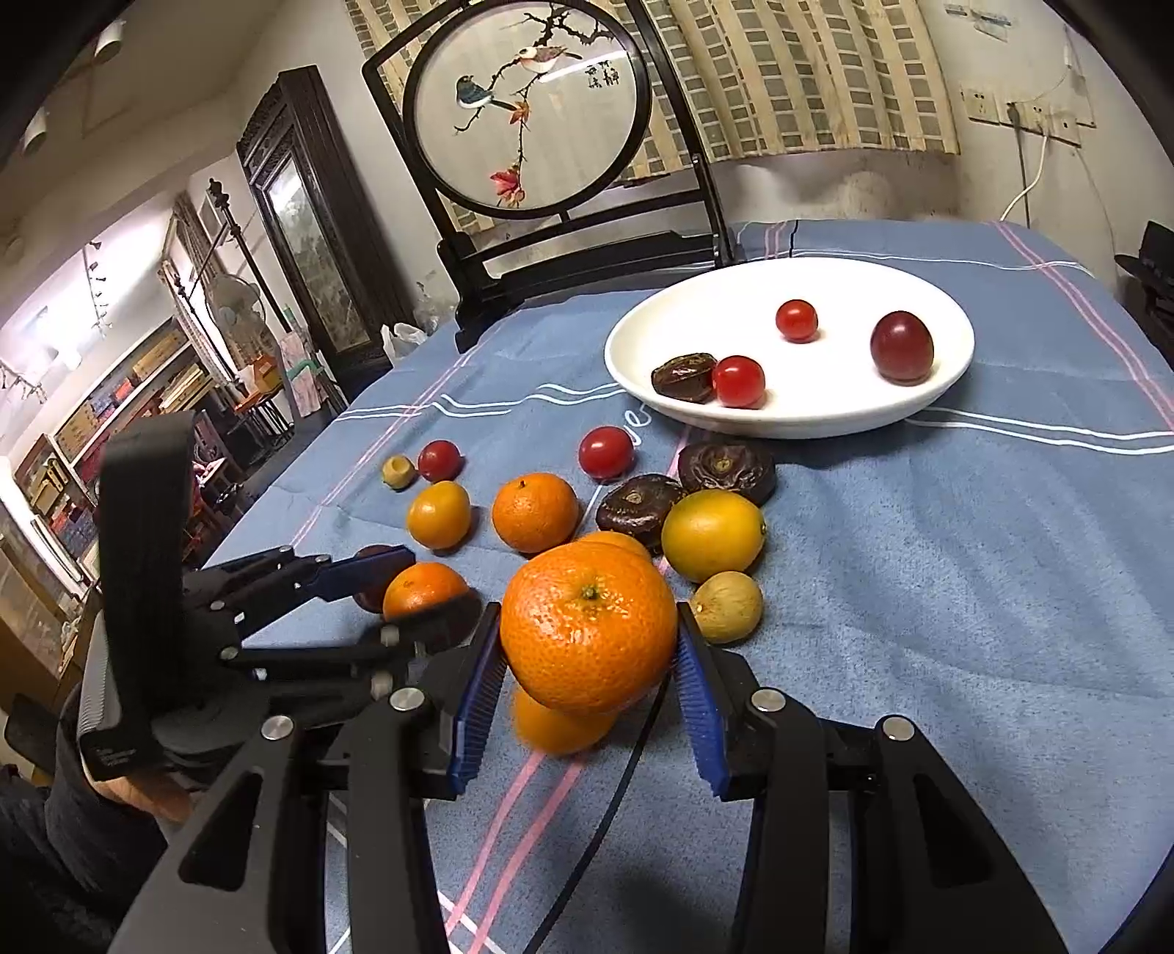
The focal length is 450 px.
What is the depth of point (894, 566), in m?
0.149
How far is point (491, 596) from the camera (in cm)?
21.8
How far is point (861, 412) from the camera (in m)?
0.170
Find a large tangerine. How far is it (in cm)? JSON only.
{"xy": [588, 624], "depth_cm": 9.6}
